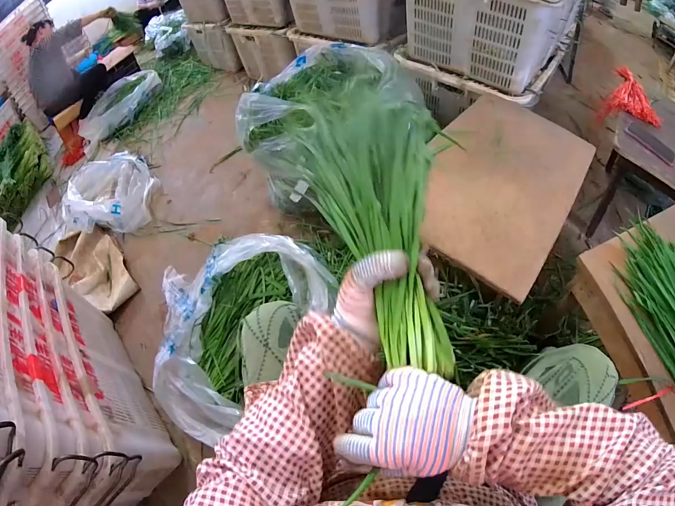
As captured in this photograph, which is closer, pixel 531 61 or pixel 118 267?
pixel 531 61

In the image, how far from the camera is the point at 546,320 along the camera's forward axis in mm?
835

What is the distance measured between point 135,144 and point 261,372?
1.777m

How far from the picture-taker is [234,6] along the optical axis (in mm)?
1321

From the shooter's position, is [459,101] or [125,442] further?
[459,101]

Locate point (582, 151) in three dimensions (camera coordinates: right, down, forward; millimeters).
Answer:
(644, -294, 737)

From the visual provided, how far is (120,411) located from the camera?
0.684 metres

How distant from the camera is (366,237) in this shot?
0.339m

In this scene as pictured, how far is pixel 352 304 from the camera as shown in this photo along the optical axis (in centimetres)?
32.4

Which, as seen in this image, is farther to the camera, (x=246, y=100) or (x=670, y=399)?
(x=246, y=100)

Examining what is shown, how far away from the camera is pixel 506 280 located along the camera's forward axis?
21.92 inches

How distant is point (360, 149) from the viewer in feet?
1.239

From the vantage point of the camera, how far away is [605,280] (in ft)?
1.550

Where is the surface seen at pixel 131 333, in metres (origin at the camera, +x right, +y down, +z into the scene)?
(-0.722, 0.255, 1.017)

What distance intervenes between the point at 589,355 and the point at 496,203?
34.6 cm

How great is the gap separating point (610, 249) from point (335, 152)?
0.529 m

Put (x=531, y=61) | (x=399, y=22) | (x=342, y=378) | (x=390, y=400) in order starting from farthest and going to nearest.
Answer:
(x=399, y=22) → (x=531, y=61) → (x=342, y=378) → (x=390, y=400)

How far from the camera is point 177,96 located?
1.855 metres

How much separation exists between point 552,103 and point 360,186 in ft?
5.020

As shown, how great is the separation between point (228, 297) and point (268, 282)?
129 millimetres

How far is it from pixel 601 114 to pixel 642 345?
1.545 meters

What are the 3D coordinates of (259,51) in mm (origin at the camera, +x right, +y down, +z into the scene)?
(-413, -970, 1445)

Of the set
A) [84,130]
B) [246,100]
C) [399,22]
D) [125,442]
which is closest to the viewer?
[125,442]
